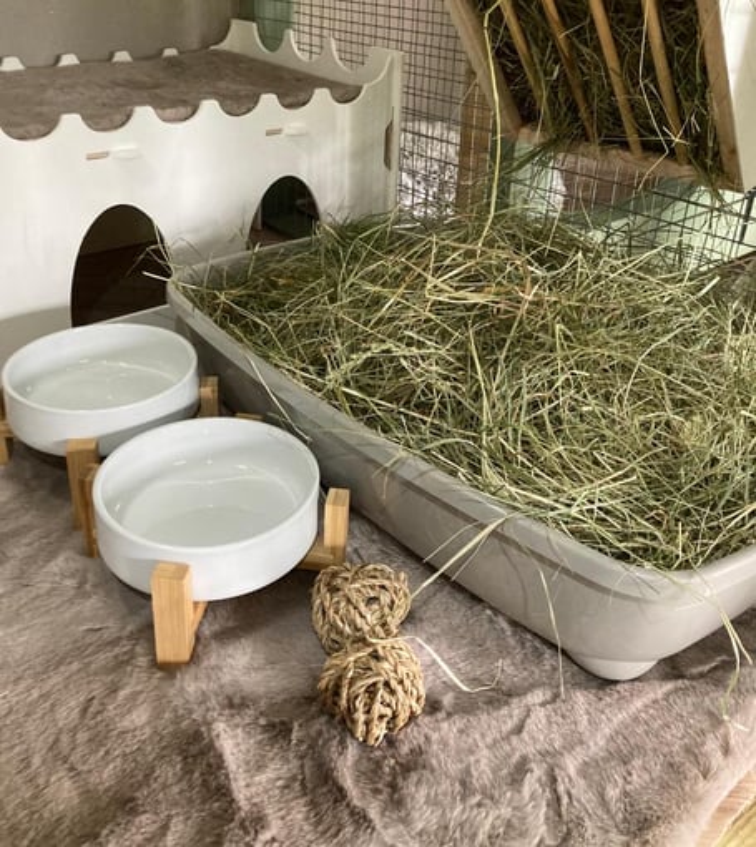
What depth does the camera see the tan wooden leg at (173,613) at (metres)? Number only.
0.778
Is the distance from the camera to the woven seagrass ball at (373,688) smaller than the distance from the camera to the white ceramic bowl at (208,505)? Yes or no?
Yes
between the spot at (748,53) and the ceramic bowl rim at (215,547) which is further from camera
spot at (748,53)
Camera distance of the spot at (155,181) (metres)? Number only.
1.185
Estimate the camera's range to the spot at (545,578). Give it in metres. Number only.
0.779
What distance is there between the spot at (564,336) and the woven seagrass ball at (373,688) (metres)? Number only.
0.282
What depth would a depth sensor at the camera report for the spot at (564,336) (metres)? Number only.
0.908
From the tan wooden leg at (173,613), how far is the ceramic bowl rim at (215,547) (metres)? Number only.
0.044
